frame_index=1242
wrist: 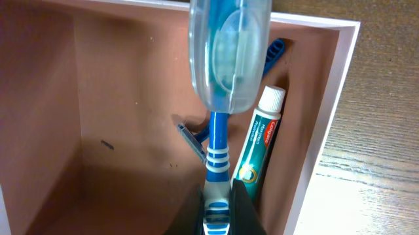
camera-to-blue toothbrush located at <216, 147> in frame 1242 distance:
8.4 cm
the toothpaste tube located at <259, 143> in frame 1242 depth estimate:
17.4 cm
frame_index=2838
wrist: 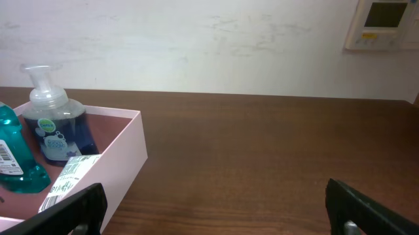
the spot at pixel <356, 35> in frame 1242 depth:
8.2 cm
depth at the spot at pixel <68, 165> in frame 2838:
27.6 cm
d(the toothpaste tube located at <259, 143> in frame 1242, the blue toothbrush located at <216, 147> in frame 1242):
9.8 cm
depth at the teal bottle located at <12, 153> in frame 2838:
26.1 cm
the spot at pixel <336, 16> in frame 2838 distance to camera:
51.1 cm
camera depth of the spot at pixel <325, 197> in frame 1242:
20.2 cm
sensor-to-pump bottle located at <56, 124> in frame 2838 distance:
30.3 cm
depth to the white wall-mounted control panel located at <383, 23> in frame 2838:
50.5 cm
